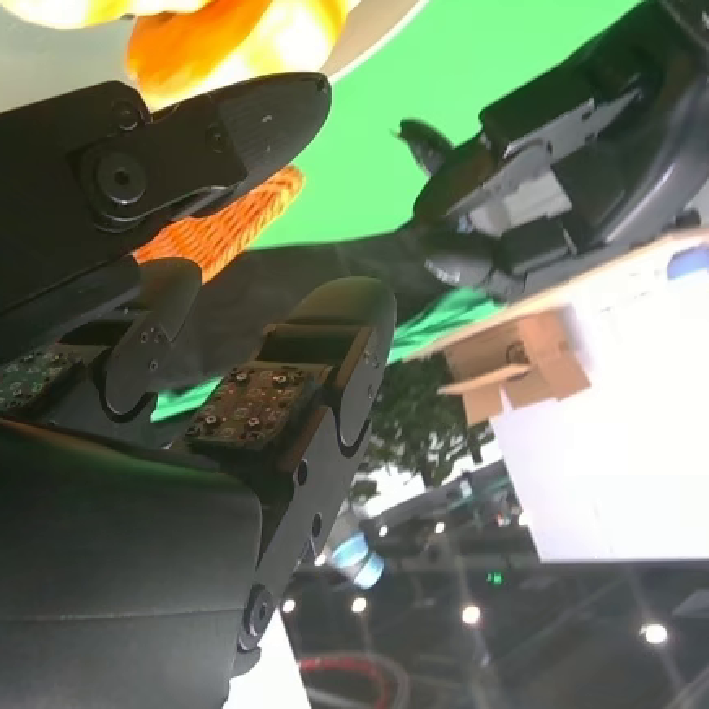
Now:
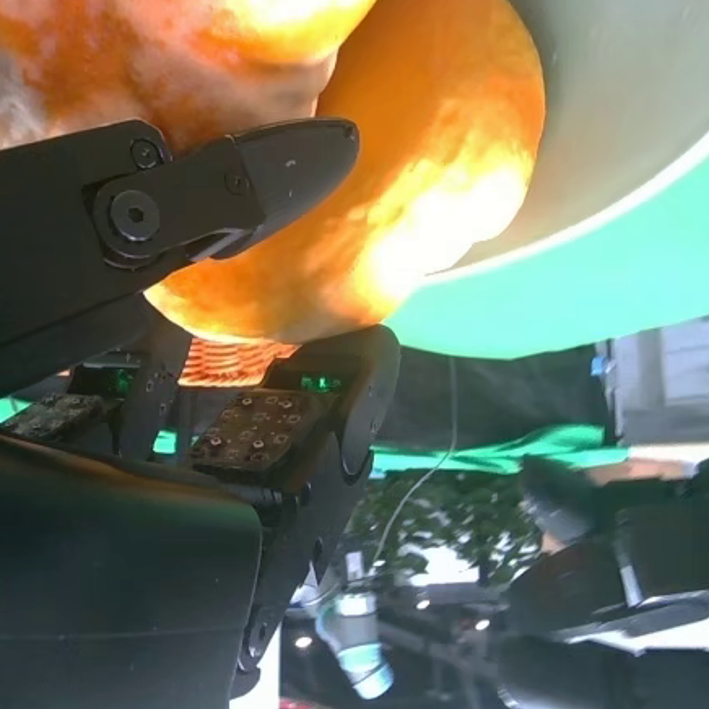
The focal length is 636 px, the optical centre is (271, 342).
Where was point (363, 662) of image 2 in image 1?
[354, 554]
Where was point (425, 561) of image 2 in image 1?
[373, 484]
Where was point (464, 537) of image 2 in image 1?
[399, 451]
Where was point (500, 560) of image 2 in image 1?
[436, 459]
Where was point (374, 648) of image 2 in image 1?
[360, 538]
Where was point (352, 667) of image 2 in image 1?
[346, 562]
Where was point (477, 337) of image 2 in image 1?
[362, 215]
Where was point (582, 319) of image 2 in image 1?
hidden
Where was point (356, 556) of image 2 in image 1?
hidden
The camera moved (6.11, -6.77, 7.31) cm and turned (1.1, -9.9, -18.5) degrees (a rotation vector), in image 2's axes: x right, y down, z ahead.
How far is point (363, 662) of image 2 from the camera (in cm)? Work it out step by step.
Match in image 1: (354, 554)
Lens distortion: small
With the camera's turn undone = (354, 554) rotated by (-1.1, 9.9, 18.5) degrees = (391, 608)
Disparity in y = 608 − 662 = -54 px
Pixels from centre = 608 − 342 = 266 px
Depth = (focal length × move down − pixels from centre × move ahead) / disparity = (636 × (-6.77) − 266 × 7.31) / (-54) = (-4305.72 − 1944.46) / (-54) = -6250.18 / (-54) = 115.7 cm
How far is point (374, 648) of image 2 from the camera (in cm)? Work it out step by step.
Match in image 1: (360, 538)
Lens distortion: small
With the camera's turn undone = (360, 538) rotated by (-1.1, 9.9, 18.5) degrees = (402, 594)
Disparity in y = 594 − 648 = -54 px
Pixels from centre = 594 − 342 = 252 px
Depth = (focal length × move down − pixels from centre × move ahead) / disparity = (636 × (-6.77) − 252 × 7.31) / (-54) = (-4305.72 − 1842.12) / (-54) = -6147.84 / (-54) = 113.8 cm
